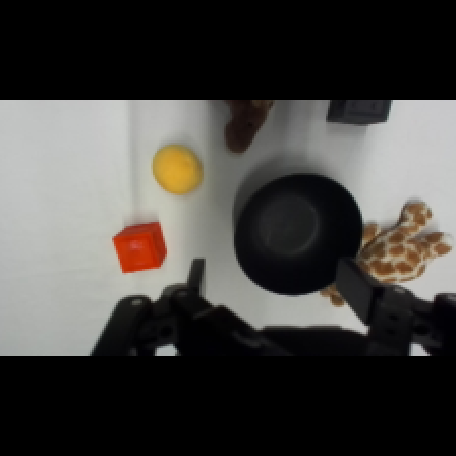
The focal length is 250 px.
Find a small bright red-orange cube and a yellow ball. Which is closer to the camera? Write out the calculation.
Small bright red-orange cube: at (139, 247), depth ≈ 34.4 cm
Yellow ball: at (178, 167), depth ≈ 31.0 cm
Comparison: 31.0 < 34.4
Closer: yellow ball
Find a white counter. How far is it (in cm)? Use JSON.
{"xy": [62, 184], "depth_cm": 36.7}
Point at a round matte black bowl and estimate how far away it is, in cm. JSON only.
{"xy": [298, 233], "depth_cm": 39.2}
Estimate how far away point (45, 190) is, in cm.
36.9
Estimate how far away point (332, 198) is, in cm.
34.6
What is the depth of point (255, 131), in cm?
32.1
